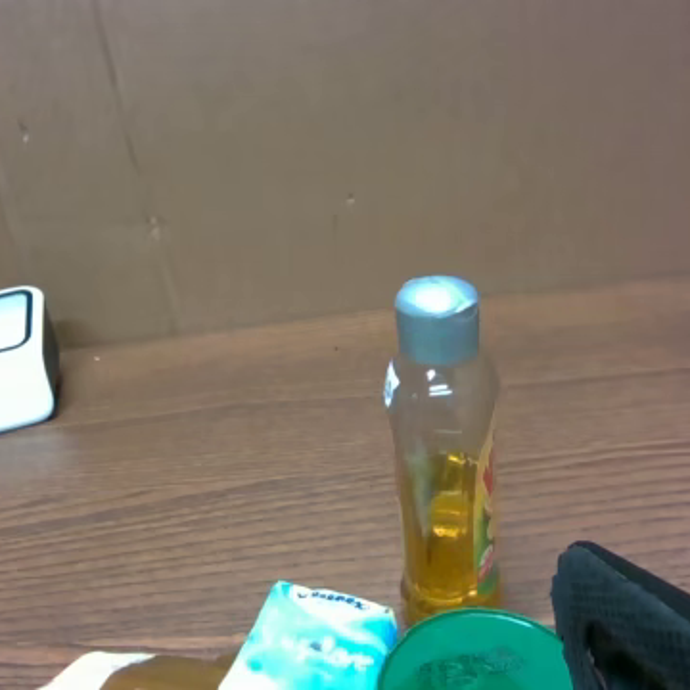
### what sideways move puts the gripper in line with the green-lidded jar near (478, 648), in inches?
Close to 2.7 inches right.

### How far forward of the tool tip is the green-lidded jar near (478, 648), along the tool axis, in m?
It's 0.063 metres.

